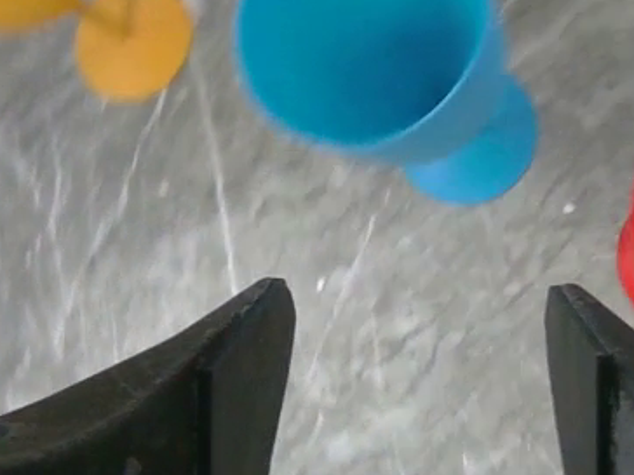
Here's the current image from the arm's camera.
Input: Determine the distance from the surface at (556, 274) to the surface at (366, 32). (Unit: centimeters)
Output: ~15.1 centimeters
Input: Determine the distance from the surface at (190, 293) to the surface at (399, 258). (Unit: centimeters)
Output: ~11.9 centimeters
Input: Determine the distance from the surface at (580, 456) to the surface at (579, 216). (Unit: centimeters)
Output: ~26.7 centimeters
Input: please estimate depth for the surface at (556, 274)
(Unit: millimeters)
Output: Close to 359 millimeters.
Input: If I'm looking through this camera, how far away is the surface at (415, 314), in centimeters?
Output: Approximately 38.3 centimeters.
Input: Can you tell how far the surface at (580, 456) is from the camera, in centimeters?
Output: It's about 10.9 centimeters away.
